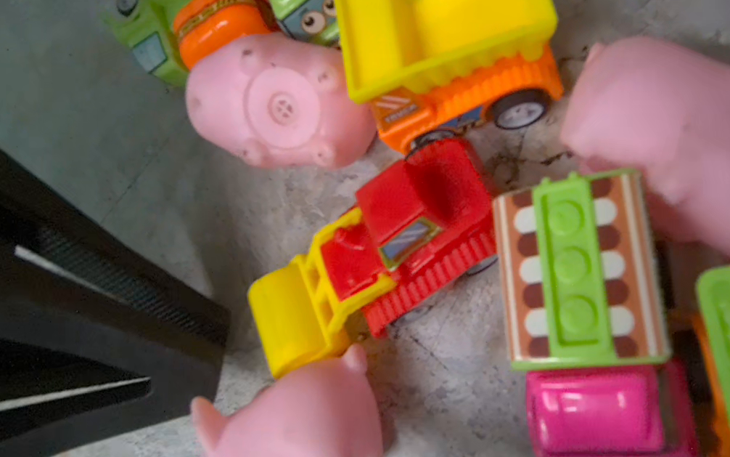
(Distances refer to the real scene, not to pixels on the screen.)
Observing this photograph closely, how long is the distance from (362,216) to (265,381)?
0.203 ft

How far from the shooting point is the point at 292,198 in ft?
0.475

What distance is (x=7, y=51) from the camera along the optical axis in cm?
24.2

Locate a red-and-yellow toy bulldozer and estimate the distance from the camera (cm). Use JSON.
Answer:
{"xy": [413, 224], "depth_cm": 9.5}

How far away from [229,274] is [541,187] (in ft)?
0.335

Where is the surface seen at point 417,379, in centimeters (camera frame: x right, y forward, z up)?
(1.3, 11.6, -3.4)

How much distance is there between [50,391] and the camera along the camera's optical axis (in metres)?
0.132

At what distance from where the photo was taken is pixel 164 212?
0.558ft

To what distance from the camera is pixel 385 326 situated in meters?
0.118

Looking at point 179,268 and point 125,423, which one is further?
point 179,268

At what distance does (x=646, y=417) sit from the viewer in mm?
69

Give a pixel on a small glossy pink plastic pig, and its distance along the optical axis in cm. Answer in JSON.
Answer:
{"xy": [284, 445], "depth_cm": 10.4}

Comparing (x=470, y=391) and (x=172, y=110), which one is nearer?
(x=470, y=391)

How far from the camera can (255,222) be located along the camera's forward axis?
0.150m

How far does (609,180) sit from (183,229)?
0.132 metres

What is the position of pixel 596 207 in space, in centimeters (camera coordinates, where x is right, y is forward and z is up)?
(3.8, 7.6, 0.3)

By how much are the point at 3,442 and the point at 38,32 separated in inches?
7.09

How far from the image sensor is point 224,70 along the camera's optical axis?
11.6cm

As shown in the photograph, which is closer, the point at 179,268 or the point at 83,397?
the point at 83,397
